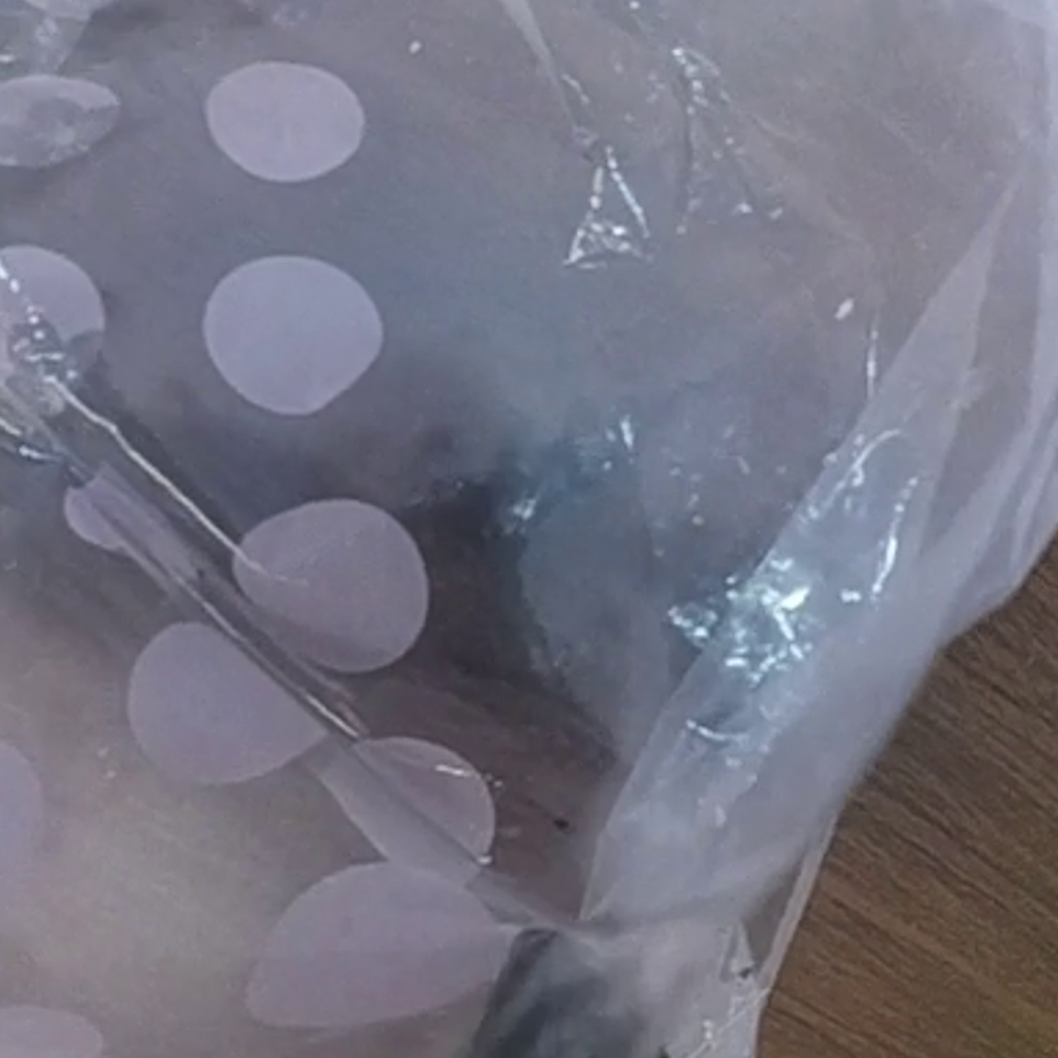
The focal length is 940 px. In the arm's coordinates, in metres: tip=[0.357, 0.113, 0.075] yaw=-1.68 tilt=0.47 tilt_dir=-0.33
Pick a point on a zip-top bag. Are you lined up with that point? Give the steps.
Zip-top bag: at (291, 343)
Going straight down, the gripper lands at: (523, 809)
Gap right in the image: about -0.037 m
Gap up in the image: about 0.079 m
Image right, in the arm's axes = (cos(yaw), sin(yaw)) = (cos(-1.68), sin(-1.68)) = (-0.109, -0.994)
Image up, in the arm's axes = (-sin(yaw), cos(yaw)) = (0.994, -0.109)
Move = gap right * image right + gap up * image up = -0.037 * (-0.109, -0.994) + 0.079 * (0.994, -0.109) = (0.083, 0.028) m
New position = tip + move = (0.357, 0.113) + (0.083, 0.028) = (0.440, 0.141) m
Distance to move = sqrt(0.083^2 + 0.028^2) = 0.088 m
Lined up (within 0.02 m)? 0.088 >= 0.02, so no
